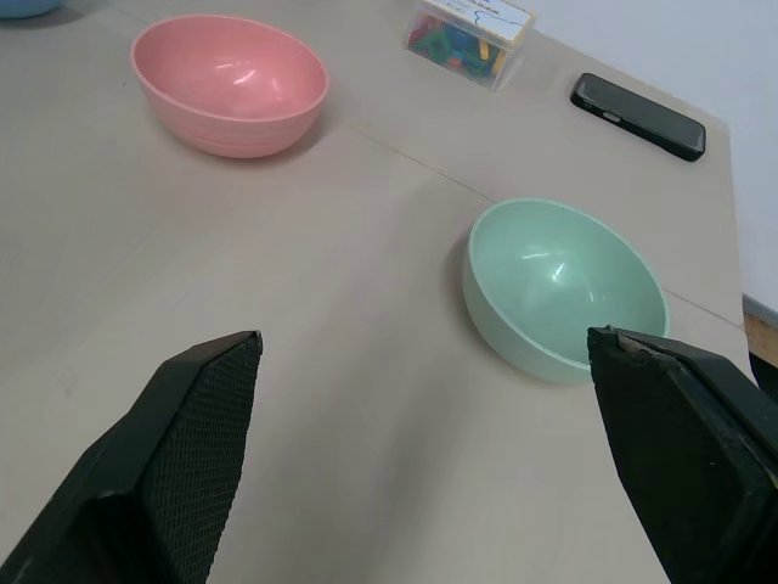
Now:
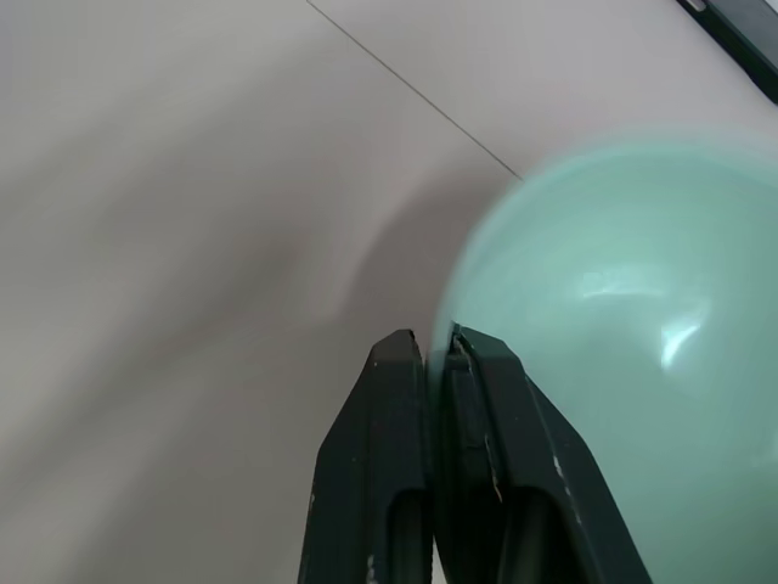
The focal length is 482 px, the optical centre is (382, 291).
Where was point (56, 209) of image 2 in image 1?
[301, 236]
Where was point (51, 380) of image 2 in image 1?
[310, 287]
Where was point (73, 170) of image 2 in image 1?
[304, 223]
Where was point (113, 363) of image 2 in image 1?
[329, 282]
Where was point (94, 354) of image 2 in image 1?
[322, 280]
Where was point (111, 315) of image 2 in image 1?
[325, 268]
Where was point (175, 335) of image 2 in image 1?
[348, 273]
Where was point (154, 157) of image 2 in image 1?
[330, 216]
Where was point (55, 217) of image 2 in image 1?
[301, 238]
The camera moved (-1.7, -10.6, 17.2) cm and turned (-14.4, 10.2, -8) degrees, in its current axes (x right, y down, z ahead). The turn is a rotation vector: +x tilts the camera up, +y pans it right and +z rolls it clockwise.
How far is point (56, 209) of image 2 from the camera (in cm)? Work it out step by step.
Match in image 1: (301, 236)
Lens distortion: small
Corrected for the turn = (301, 236) rotated by (14.4, -10.2, 8) degrees = (219, 82)
Parallax in x = 219 - 56 = 163 px
Pixels from centre = 219 - 382 = -163 px
Depth = (focal length * move right - pixels from centre * move ahead) / parallax = (482 * (-1.7) - (-163) * 17.2) / 163 = (-819.4 - (-2803.6)) / 163 = 1984.2 / 163 = 12.2 cm
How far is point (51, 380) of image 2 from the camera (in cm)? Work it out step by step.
Match in image 1: (310, 287)
Lens distortion: small
Corrected for the turn = (310, 287) rotated by (14.4, -10.2, 8) degrees = (224, 143)
Parallax in y = 143 - 380 = -237 px
Pixels from centre = 143 - 291 = -148 px
Depth = (focal length * move down - pixels from centre * move ahead) / parallax = (482 * (-10.6) - (-148) * 17.2) / (-237) = (-5109.2 - (-2545.6)) / (-237) = -2563.6 / (-237) = 10.8 cm
